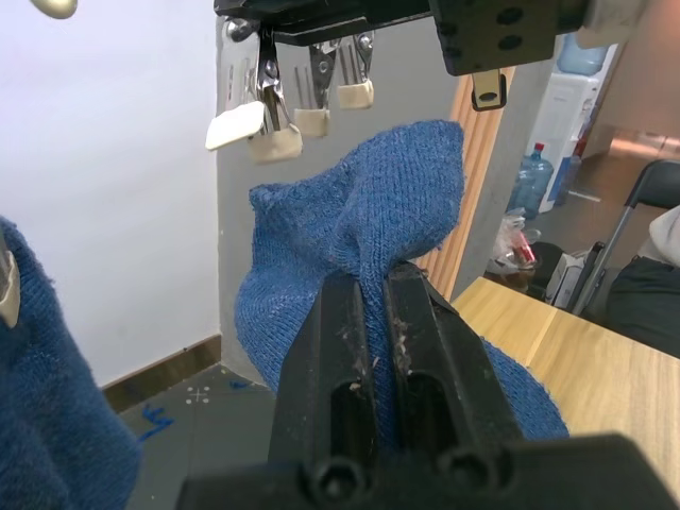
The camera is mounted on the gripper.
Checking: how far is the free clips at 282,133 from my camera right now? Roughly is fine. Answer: 15 centimetres
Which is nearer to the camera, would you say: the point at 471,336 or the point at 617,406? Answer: The point at 471,336
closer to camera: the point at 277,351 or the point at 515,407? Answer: The point at 515,407
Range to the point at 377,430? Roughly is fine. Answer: 6 centimetres
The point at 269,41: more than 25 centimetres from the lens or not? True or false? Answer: False
